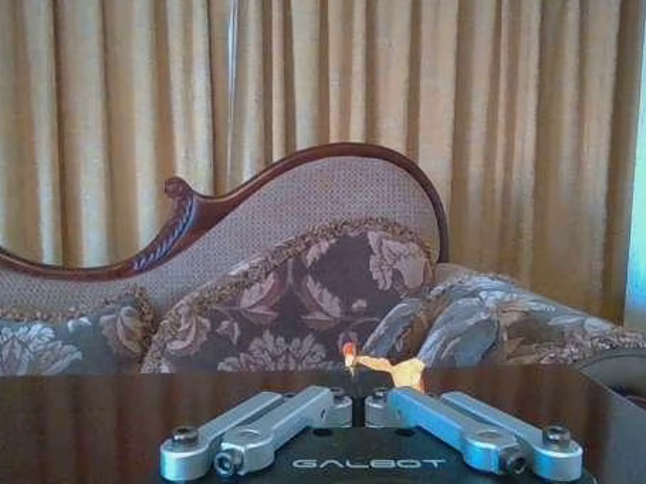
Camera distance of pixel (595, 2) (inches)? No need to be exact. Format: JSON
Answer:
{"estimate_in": 88}
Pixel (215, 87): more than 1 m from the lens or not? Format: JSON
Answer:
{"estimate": true}
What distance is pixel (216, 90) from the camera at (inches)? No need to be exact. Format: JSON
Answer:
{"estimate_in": 82}
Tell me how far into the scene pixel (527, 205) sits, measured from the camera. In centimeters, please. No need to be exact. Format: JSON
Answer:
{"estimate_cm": 225}
